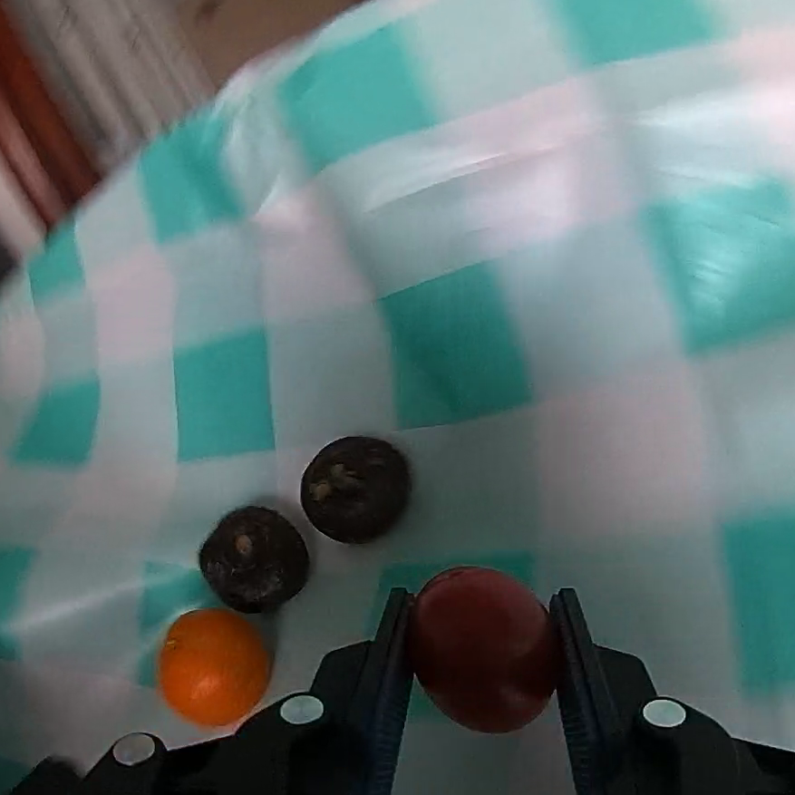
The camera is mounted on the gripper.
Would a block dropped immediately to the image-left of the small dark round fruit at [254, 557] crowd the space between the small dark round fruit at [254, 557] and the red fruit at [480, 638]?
No.
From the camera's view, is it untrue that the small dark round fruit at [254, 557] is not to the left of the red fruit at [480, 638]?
Yes.
